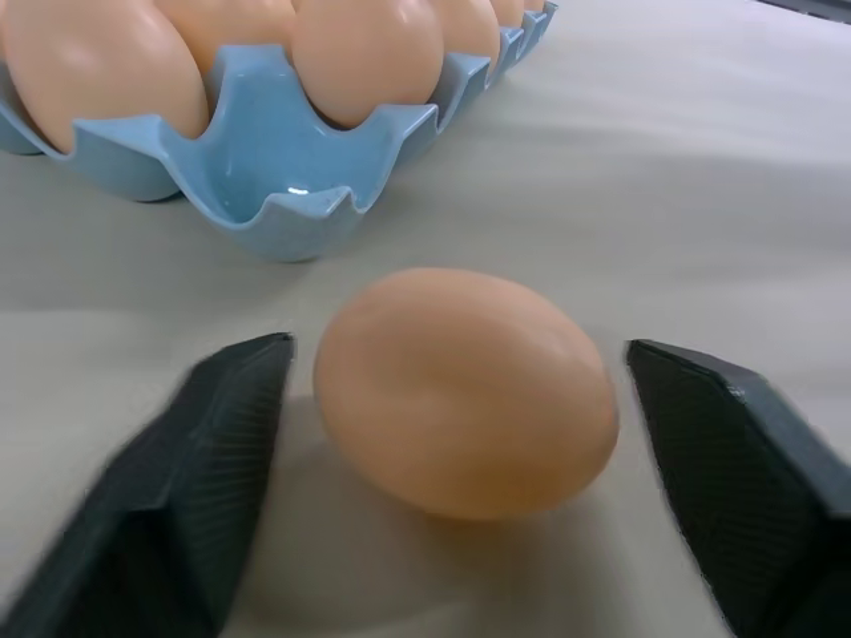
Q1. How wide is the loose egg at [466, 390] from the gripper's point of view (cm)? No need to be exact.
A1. Roughly 5cm

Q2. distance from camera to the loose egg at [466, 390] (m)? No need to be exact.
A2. Roughly 0.08m

